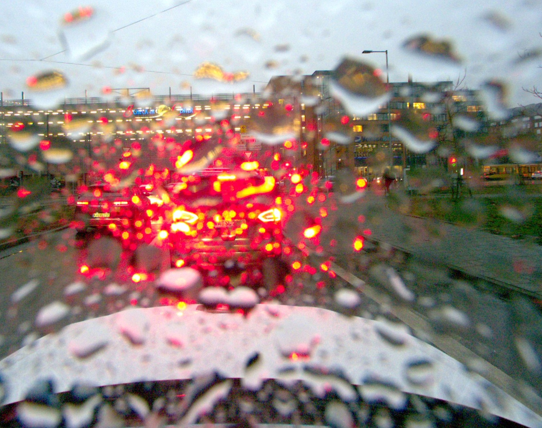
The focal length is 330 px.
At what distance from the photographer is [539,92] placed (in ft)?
33.7

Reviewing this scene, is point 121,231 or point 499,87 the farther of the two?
point 499,87

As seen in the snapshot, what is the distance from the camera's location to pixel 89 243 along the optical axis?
9.01 metres

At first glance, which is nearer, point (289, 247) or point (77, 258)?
point (289, 247)

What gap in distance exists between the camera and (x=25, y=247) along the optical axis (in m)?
7.17

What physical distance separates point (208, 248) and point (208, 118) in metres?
23.1

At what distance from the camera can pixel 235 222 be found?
4.83m

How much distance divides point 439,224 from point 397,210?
11.5ft

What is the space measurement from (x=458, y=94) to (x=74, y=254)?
56.4ft

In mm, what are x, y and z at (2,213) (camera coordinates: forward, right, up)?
(15141, -14227, -44)

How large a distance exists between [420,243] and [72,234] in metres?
9.17

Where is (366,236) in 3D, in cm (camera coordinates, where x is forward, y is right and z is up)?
(900, 233, -54)

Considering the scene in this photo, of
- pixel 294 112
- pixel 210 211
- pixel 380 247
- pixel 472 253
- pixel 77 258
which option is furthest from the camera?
pixel 294 112

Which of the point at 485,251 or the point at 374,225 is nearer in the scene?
the point at 485,251

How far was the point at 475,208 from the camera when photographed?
45.3 ft

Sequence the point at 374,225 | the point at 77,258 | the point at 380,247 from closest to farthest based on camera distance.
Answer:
the point at 380,247 < the point at 77,258 < the point at 374,225

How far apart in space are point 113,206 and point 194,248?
583cm

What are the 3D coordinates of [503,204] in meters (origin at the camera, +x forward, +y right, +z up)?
(15.07, 9.22, 0.49)

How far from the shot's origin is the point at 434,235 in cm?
845

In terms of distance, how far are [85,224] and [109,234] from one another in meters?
0.77

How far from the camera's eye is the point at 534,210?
12.9 m

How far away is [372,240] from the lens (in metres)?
8.64

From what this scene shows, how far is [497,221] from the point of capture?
997 cm
